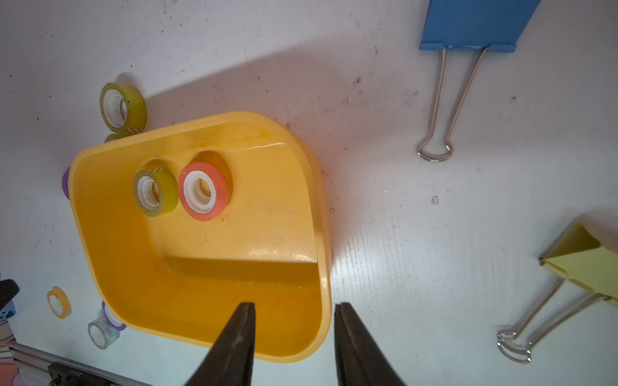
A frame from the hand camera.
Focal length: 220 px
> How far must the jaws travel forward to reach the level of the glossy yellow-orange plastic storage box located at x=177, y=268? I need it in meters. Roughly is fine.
0.14 m
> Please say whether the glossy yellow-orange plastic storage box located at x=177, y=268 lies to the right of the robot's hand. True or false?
False
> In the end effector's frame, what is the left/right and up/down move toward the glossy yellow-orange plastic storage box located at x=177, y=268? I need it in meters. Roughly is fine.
Left 0.15 m / down 0.11 m
